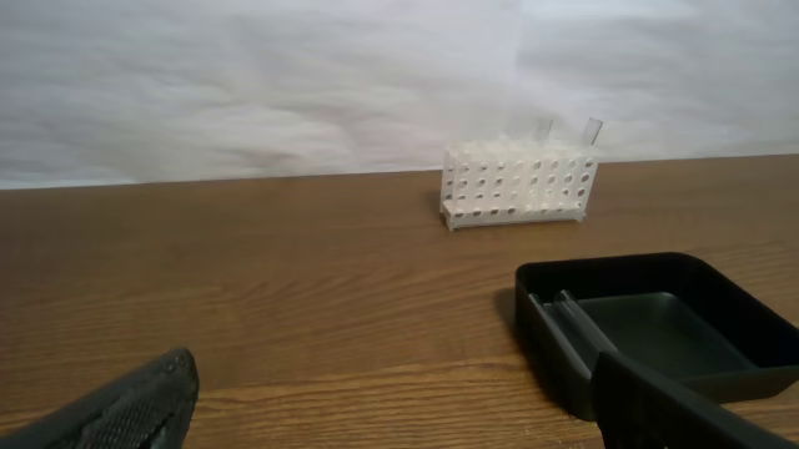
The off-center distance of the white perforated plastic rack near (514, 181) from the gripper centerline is 0.133 m right.
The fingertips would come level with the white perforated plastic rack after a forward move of 0.377 m.
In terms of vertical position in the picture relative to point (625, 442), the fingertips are further up.
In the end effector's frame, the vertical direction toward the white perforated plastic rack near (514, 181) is down.
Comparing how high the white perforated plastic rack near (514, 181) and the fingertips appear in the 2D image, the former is higher.
